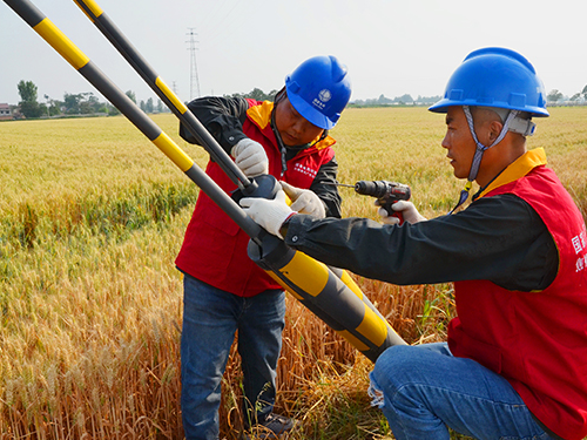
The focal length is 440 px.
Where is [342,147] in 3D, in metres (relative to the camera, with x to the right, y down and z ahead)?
(1.96, -2.92, 17.74)

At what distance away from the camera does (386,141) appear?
20.6 m

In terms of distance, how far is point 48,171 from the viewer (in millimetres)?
11338

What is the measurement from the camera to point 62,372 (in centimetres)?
278

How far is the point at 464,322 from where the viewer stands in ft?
6.33

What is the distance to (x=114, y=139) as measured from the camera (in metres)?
23.6

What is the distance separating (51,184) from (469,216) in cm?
893

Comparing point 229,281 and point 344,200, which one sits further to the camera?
point 344,200

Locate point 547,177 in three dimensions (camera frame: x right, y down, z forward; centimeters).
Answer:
(101, -17, 174)

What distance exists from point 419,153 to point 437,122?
2450 centimetres

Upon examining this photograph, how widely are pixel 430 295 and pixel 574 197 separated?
411 centimetres

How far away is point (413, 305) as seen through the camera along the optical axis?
12.7 feet

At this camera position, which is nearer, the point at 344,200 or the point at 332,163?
the point at 332,163

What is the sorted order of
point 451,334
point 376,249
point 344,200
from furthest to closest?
1. point 344,200
2. point 451,334
3. point 376,249

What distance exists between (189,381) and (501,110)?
6.75 ft

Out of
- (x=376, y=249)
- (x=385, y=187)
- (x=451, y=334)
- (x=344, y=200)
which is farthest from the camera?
(x=344, y=200)

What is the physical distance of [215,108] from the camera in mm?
2579

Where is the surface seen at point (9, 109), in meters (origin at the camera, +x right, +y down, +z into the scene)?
(-49.38, -19.24, 78.45)

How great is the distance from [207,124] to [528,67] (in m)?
1.65

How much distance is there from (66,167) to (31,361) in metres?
10.9

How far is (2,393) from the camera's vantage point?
2532 millimetres

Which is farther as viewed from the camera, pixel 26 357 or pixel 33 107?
pixel 33 107

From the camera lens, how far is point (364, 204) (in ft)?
21.4
